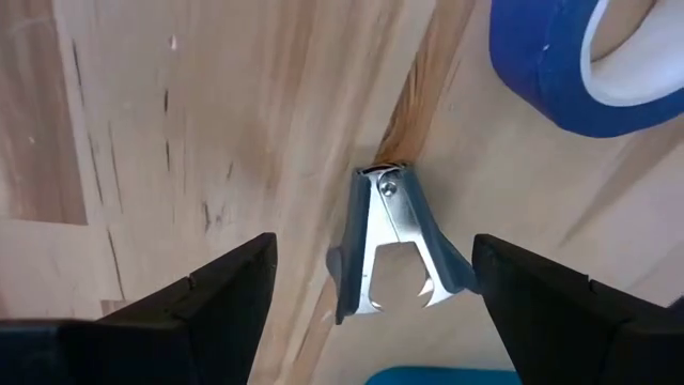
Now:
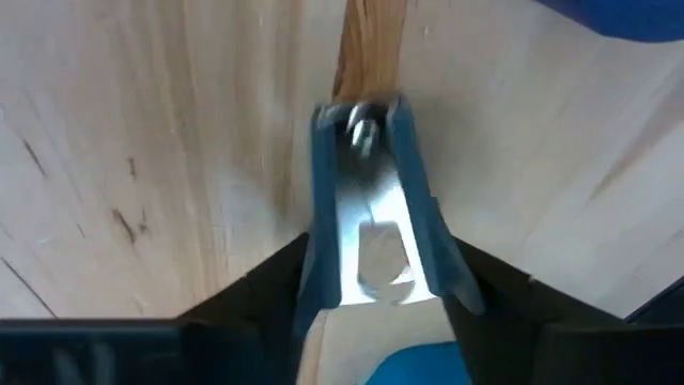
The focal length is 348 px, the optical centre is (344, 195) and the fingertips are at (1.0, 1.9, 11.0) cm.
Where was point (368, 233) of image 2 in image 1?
[384, 249]
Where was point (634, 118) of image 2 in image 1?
[591, 186]
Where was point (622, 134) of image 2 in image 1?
[582, 196]
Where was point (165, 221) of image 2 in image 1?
[236, 216]
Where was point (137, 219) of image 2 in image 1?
[217, 212]
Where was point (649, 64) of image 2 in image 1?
[601, 151]
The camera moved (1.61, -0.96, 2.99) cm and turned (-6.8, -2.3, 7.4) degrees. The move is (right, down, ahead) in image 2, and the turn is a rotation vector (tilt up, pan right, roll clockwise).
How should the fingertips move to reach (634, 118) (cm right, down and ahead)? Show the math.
In image 1: (591, 186)
Lens distortion: small
With the camera's turn undone = (591, 186) rotated by (6.8, 2.3, -7.4) degrees = (611, 109)
Shift in x = 611 - 634 = -23 px
Pixels from centre = 611 - 344 = 267 px
Depth = (focal length * move right - pixels from centre * move ahead) / shift = (348 * 1.61 - 267 * 2.99) / (-23) = (560.28 - 798.33) / (-23) = -238.05 / (-23) = 10.3 cm
Right of the camera = (x - centre x) * depth / focal length = (634 - 344) * 10.3 / 348 = 8.6 cm
Down from the camera = (y - centre y) * depth / focal length = (118 - 195) * 10.3 / 348 = -2.3 cm
Offset = (right, down, depth) - fingertips = (8.6, -2.3, 10.3) - (1.0, 1.9, 11.0) = (7.6, -4.2, -0.7) cm
Is that point where the fingertips would close? no
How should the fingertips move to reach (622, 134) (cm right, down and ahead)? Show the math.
In image 1: (582, 196)
Lens distortion: small
With the camera's turn undone = (582, 196) rotated by (6.8, 2.3, -7.4) degrees = (602, 121)
Shift in x = 602 - 622 = -20 px
Pixels from centre = 602 - 344 = 258 px
Depth = (focal length * move right - pixels from centre * move ahead) / shift = (348 * 1.61 - 258 * 2.99) / (-20) = (560.28 - 771.42) / (-20) = -211.14 / (-20) = 10.6 cm
Right of the camera = (x - centre x) * depth / focal length = (622 - 344) * 10.6 / 348 = 8.5 cm
Down from the camera = (y - centre y) * depth / focal length = (134 - 195) * 10.6 / 348 = -1.9 cm
Offset = (right, down, depth) - fingertips = (8.5, -1.9, 10.6) - (1.0, 1.9, 11.0) = (7.5, -3.8, -0.4) cm
Is that point where the fingertips would close? no
